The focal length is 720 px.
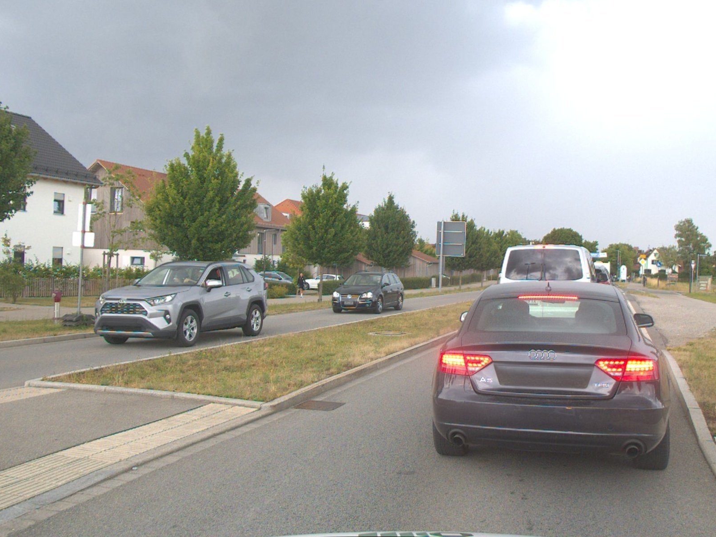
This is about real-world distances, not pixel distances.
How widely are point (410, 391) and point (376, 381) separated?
0.88m

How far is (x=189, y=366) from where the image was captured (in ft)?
35.6

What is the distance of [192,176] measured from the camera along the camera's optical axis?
2760cm

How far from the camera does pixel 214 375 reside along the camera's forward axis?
9.89 m

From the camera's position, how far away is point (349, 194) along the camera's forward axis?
134 feet

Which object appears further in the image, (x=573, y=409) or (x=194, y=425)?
(x=194, y=425)

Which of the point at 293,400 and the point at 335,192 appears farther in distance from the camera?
the point at 335,192

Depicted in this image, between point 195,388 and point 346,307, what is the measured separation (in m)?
16.9

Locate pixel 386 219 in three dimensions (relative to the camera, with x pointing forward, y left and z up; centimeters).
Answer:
(5103, -205, 332)

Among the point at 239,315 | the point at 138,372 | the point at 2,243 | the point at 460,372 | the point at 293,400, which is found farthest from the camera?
the point at 2,243

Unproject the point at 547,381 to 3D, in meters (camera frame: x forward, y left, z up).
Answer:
(4.92, -1.30, -0.73)

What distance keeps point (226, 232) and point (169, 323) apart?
577 inches

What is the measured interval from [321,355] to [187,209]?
16999mm

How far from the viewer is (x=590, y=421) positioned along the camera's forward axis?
4.74m

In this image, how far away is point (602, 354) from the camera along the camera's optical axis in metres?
4.85

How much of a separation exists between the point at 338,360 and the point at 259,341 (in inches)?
147

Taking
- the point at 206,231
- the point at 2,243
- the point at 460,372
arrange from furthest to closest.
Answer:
the point at 2,243 → the point at 206,231 → the point at 460,372

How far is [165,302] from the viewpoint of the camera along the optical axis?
13777 millimetres

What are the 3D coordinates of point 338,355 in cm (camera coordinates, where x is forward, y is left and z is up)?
(1204, 31, -137)

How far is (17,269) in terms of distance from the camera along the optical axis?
33660 millimetres

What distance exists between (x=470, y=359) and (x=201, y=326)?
33.6 ft

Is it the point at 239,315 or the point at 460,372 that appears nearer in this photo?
the point at 460,372

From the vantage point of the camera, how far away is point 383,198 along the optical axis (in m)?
52.3
